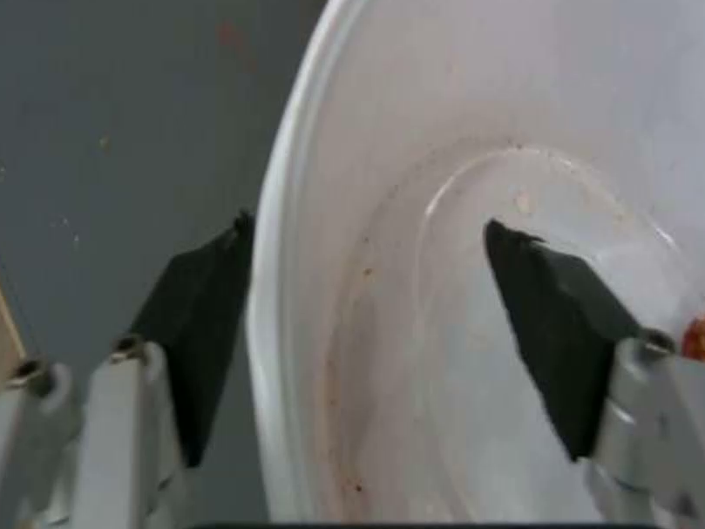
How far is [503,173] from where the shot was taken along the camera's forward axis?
21.3 cm

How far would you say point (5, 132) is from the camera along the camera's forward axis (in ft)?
0.609

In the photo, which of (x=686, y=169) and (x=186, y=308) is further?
(x=686, y=169)

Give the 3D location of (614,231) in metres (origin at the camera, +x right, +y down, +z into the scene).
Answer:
(0.128, -0.012, 0.209)

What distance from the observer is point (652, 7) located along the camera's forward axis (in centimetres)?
16.0

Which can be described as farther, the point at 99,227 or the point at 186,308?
the point at 99,227

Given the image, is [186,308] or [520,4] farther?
[520,4]

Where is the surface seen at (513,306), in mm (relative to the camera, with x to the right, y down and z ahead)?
(45, 9, 119)

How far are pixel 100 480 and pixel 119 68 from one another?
19.1 centimetres

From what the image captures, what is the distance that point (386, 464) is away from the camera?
167 millimetres

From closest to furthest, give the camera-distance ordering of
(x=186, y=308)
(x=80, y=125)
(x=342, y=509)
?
(x=186, y=308) → (x=342, y=509) → (x=80, y=125)

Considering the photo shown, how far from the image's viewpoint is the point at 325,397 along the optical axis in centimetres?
17.0

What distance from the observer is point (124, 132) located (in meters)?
0.195

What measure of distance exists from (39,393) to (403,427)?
12.7 cm

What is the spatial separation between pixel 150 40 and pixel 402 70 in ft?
0.455

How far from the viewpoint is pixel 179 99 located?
20.4 centimetres

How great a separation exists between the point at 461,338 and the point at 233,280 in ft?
0.364

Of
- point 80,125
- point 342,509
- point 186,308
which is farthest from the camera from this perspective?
point 80,125

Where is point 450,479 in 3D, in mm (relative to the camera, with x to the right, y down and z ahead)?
(38, 63, 169)

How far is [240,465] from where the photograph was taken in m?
0.160

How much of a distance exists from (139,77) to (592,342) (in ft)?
0.691

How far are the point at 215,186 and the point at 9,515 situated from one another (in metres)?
0.142

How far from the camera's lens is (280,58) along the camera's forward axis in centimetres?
21.9
